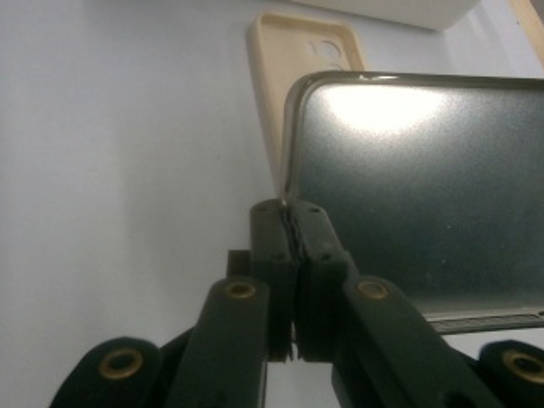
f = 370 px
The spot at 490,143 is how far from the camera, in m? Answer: About 0.110 meters
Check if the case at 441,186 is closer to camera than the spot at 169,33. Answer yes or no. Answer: Yes
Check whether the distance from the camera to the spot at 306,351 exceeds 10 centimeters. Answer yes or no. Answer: No
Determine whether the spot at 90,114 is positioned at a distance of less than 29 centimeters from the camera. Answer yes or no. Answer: Yes
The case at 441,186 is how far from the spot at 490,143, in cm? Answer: About 1.8 centimeters
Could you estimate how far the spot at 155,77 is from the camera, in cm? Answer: About 21.0 centimeters
